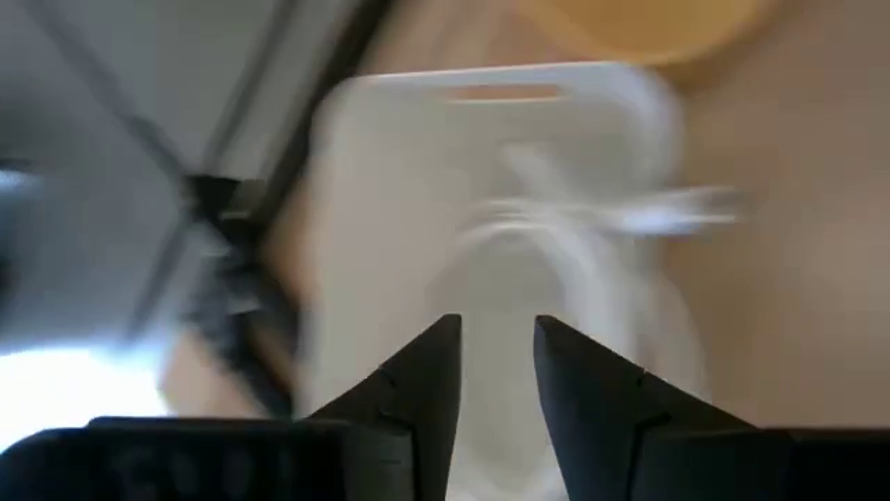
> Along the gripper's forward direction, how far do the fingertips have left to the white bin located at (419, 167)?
4.9 in.
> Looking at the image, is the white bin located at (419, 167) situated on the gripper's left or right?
Left.
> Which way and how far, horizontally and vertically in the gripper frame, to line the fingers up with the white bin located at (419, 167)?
Left by 1.0 in; up by 0.8 in.
